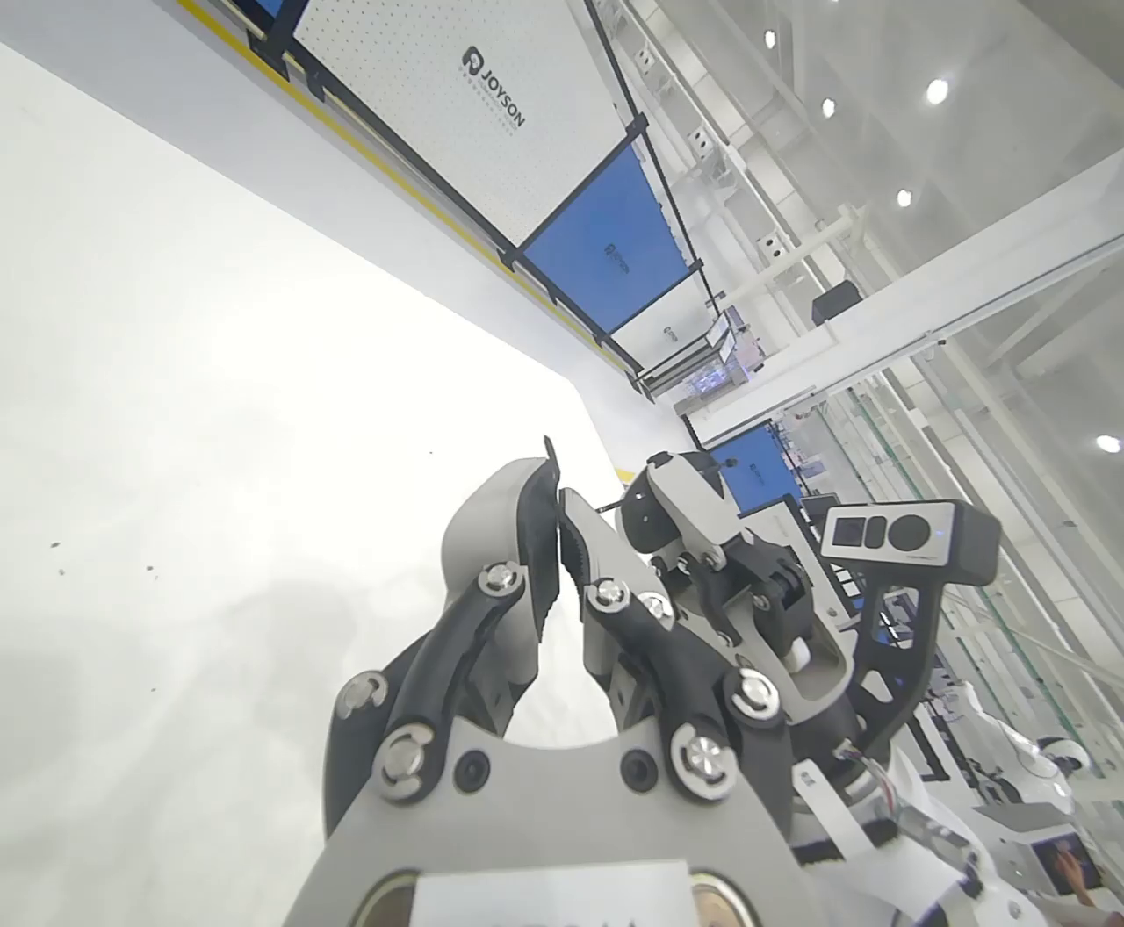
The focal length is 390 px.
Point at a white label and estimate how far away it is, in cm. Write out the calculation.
Location: (630, 893)
Endpoints: (415, 893), (691, 893)
Size in pixels = 691 − 415 = 276 px
True size ≈ 3.4 cm
Distance from the camera = focal length × true size ÷ size in pixels = 390 × 3.4 ÷ 276 = 4.8 cm
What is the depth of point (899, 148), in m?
3.065
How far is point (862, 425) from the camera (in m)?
4.031
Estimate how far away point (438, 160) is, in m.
1.926
